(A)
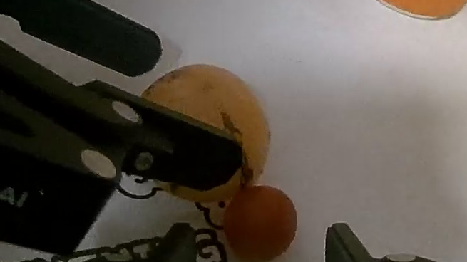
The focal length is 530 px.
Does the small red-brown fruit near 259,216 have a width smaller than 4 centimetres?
yes
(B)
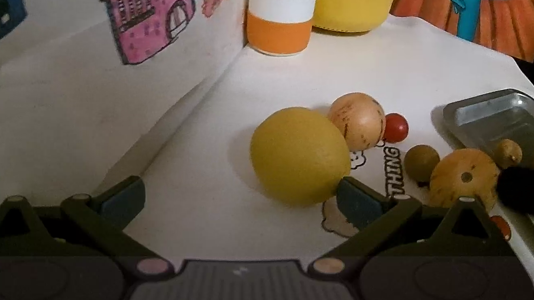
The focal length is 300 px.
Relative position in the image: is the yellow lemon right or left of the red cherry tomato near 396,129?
left
